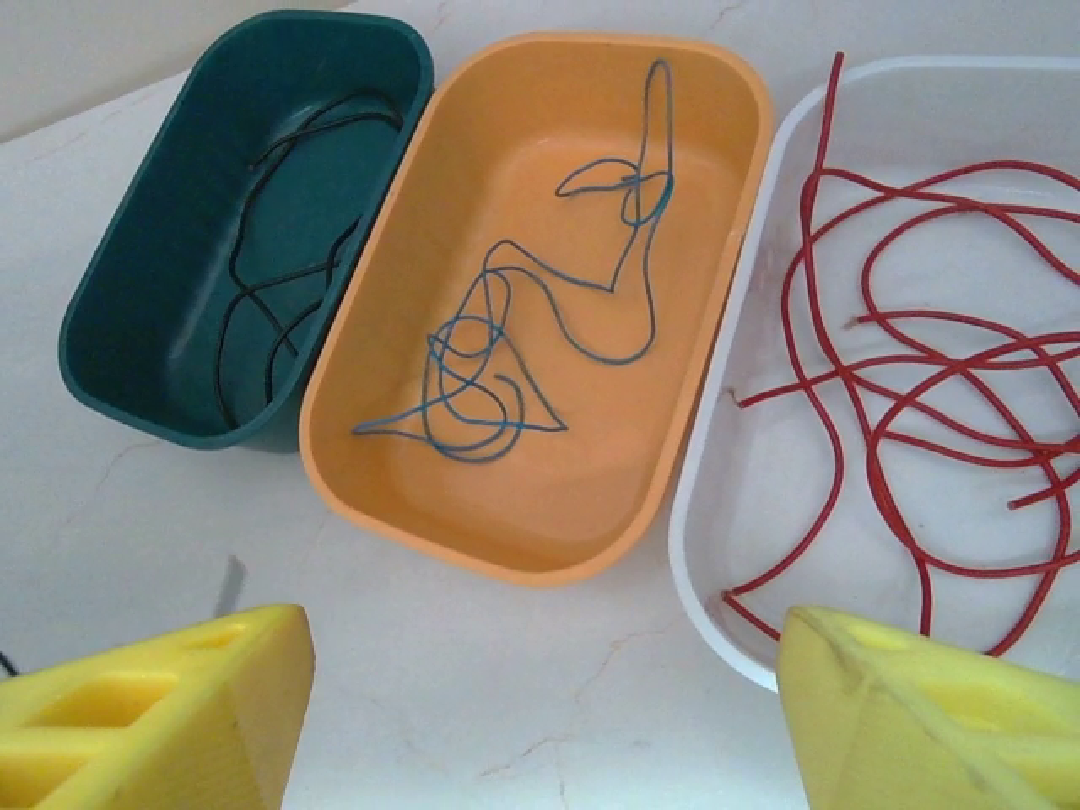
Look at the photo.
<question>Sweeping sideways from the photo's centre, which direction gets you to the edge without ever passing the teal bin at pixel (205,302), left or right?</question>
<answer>right</answer>
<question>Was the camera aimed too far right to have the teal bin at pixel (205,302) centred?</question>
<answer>yes</answer>
